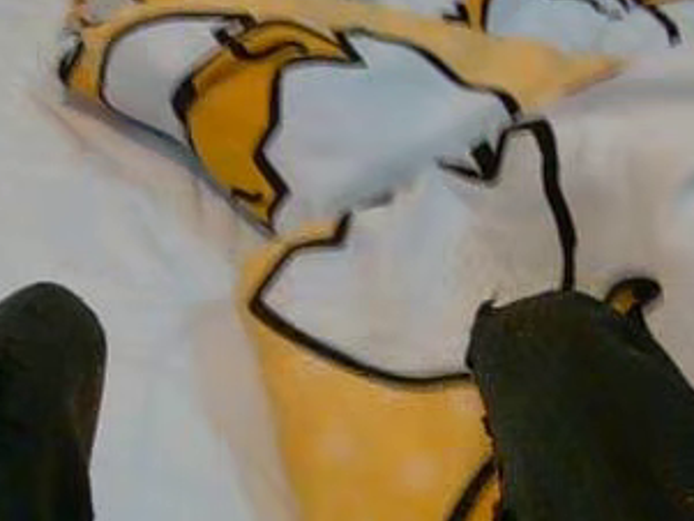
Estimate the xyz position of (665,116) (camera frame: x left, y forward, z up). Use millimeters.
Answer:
(-96, 304, 44)

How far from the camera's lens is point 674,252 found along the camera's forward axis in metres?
0.27

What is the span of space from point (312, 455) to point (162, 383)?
0.246 ft

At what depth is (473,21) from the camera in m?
0.54

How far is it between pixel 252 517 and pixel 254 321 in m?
0.07

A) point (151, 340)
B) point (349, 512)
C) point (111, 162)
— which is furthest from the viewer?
point (111, 162)

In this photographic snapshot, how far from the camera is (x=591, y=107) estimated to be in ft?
1.06

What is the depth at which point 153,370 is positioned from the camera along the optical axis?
35.3 cm

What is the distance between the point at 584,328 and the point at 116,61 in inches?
15.51

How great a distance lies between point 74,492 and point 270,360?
246 mm

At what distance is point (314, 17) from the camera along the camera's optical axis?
429mm

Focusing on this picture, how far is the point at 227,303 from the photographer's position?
0.38 m

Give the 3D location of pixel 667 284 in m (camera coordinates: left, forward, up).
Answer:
(-0.085, 0.269, -0.007)

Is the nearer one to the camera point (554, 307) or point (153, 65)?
point (554, 307)

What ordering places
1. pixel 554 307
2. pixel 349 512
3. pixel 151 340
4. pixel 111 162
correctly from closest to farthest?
pixel 554 307, pixel 349 512, pixel 151 340, pixel 111 162

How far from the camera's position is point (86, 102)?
1.625ft

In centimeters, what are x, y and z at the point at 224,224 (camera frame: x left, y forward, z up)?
(5.5, 41.8, 1.6)

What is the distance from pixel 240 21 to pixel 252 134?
63mm

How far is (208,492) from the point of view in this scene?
12.40 inches

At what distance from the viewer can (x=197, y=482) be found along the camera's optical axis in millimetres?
318

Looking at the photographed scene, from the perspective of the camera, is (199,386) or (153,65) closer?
(199,386)

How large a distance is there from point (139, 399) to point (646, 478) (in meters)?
0.29

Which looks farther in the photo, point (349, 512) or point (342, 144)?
point (342, 144)
